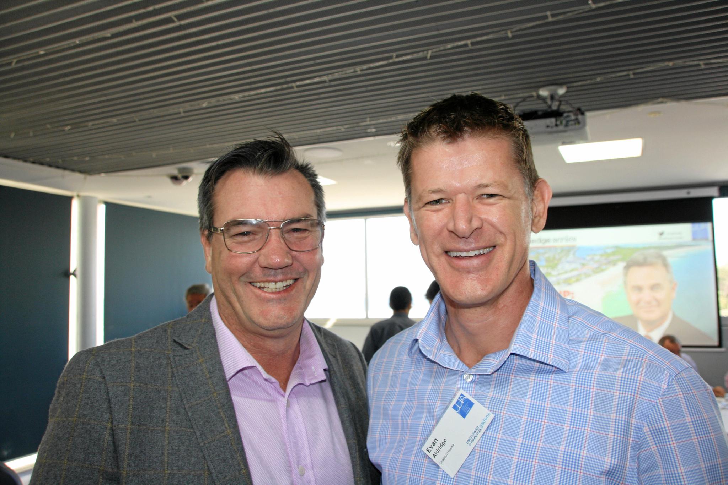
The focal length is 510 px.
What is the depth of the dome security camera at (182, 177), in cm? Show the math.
Endpoints: (171, 181), (193, 168)
Real size ≈ 32.3 cm
Apparent size = √((193 - 171)² + (181 - 168)²) = 26 px
Depth = focal length · real size / apparent size = 510 · 32.3 / 26 = 633.6 cm
